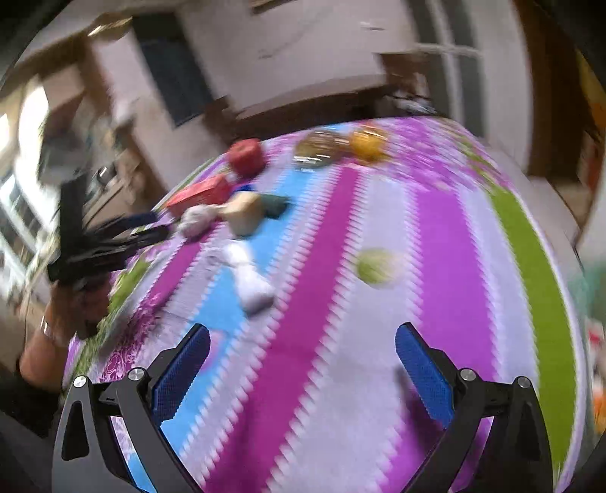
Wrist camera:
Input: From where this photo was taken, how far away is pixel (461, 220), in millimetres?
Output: 190 mm, roughly.
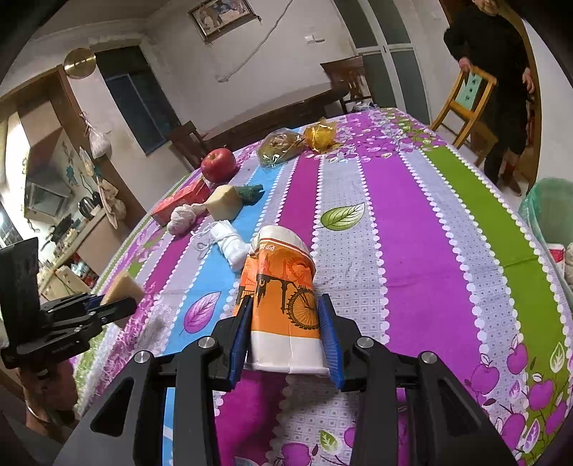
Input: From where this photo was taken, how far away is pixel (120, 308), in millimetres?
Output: 156 mm, roughly.
